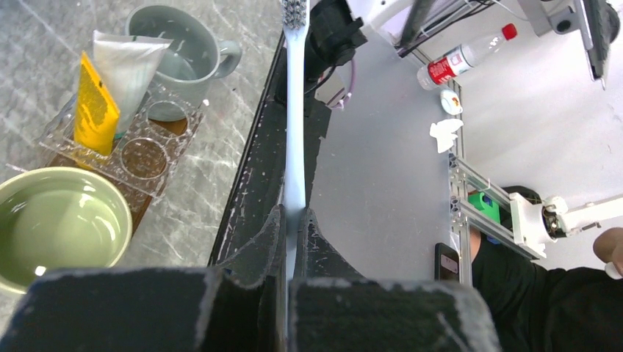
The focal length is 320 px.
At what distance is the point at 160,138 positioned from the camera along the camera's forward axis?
288 mm

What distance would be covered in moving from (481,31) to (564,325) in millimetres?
786

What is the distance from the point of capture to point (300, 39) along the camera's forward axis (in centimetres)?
11.0

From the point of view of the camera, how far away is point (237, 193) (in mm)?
436

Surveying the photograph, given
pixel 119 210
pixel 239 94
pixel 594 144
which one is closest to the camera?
pixel 119 210

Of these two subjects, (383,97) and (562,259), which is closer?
(383,97)

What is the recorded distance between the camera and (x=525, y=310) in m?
0.873

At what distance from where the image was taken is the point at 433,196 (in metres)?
0.717

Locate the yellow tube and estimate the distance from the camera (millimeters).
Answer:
[95,110], 220 millimeters

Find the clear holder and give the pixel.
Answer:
(142, 154)

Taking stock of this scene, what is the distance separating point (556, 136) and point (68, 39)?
163.6cm

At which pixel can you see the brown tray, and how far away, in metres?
(142,202), 0.286 metres

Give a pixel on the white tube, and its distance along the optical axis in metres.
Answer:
(133, 66), 0.237 metres

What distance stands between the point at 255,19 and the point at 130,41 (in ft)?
1.231

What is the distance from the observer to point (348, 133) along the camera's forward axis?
60.1 cm

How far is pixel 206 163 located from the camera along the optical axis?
1.383 ft

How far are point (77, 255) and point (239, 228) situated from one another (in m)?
0.179

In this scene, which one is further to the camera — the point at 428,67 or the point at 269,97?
the point at 428,67

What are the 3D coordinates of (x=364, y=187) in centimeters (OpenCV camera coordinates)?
(10.0, 1.7, 58.6)

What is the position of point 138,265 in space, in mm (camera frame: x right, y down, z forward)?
(-188, 95, 343)

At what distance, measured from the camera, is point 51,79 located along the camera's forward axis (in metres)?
0.342

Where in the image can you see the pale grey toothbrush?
[296, 110]
